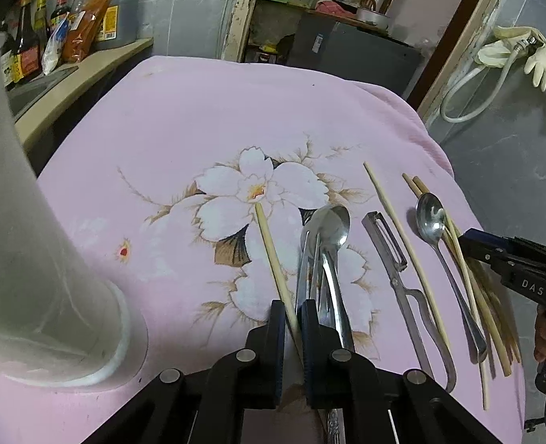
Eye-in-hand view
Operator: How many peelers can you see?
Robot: There is one peeler.
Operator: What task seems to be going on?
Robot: Picking up or sorting utensils
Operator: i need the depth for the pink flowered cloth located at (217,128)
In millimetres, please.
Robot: 216 mm.
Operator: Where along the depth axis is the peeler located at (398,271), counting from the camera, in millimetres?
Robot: 161 mm.
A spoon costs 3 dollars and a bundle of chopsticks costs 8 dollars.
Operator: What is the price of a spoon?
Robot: A spoon costs 3 dollars.
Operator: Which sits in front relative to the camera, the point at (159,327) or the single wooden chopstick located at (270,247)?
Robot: The point at (159,327).
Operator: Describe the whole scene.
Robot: A table covered with a pink cloth with white flowers holds spoons, thin wooden sticks, a peeler and other metal utensils. A whitish, partly see-through container stands at the left, and black gripper fingers reach in from the bottom. Bottles stand in the background at the top left.
